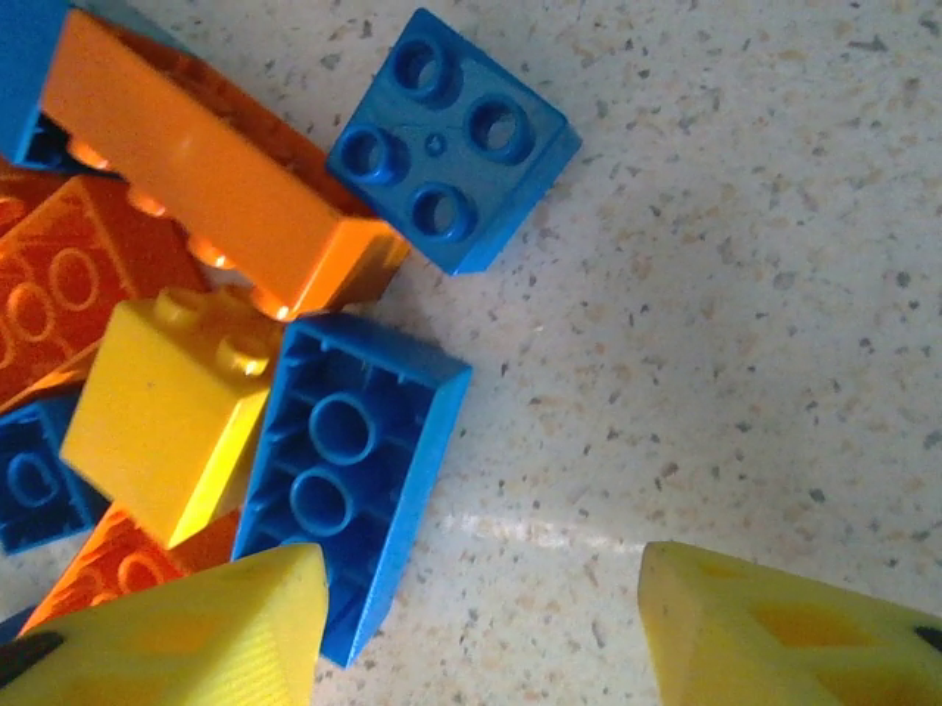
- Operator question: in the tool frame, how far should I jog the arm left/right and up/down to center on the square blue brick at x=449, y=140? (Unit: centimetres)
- Go 0.5 centimeters to the left and 6.3 centimeters up.
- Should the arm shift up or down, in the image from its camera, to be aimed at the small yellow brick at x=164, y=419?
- Should be up.
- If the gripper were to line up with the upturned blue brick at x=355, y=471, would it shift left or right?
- Left.
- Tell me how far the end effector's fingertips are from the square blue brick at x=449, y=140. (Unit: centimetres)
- The gap is 7.0 centimeters.
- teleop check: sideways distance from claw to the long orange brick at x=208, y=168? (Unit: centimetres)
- Maybe 4.6 centimeters to the left.
